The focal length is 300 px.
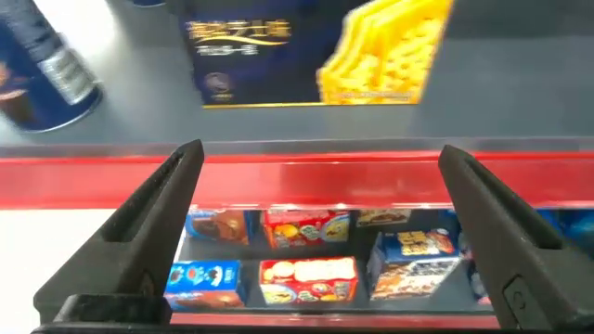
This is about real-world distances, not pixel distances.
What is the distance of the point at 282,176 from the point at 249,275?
37.3cm

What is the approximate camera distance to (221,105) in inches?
8.70

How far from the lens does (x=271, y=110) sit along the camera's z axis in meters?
0.219

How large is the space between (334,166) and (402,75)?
74mm

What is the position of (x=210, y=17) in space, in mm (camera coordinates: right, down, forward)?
(-50, -88, 173)

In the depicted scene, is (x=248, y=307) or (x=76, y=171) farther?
(x=248, y=307)

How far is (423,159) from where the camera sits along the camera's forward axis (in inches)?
7.90

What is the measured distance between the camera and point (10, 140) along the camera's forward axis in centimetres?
21.1

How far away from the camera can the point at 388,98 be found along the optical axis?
21.4 centimetres

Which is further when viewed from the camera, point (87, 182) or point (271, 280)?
point (271, 280)

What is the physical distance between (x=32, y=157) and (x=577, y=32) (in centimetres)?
45.9

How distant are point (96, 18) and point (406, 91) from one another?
0.326 metres

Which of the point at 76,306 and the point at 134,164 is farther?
the point at 134,164

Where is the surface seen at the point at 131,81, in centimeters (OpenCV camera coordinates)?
(-13.6, -7.4, 24.7)

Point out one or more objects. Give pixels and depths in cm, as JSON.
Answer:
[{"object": "dark blue cracker box", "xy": [316, 56], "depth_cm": 18.9}]

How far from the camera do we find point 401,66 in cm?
19.4

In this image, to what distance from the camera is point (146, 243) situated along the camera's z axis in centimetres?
7.9

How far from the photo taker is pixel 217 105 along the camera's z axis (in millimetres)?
221
